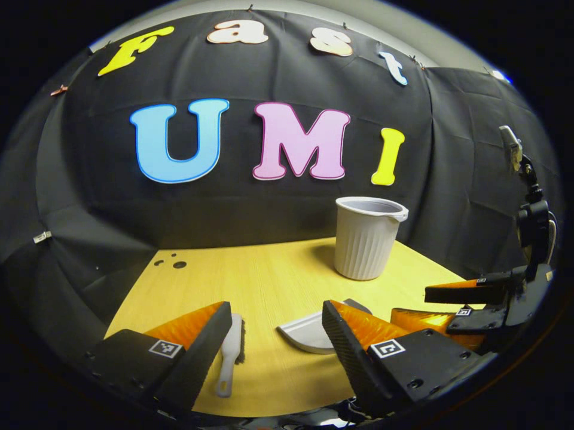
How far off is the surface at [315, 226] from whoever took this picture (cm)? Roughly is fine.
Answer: 60 cm.
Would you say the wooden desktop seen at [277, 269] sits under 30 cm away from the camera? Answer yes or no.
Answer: No.
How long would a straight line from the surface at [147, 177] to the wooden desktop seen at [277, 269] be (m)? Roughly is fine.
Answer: 0.44 m.
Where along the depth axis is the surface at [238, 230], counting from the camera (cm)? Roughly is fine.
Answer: 54 cm.
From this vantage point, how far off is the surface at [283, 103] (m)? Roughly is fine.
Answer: 0.41 m.
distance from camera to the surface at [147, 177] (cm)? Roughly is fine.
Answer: 39 cm.
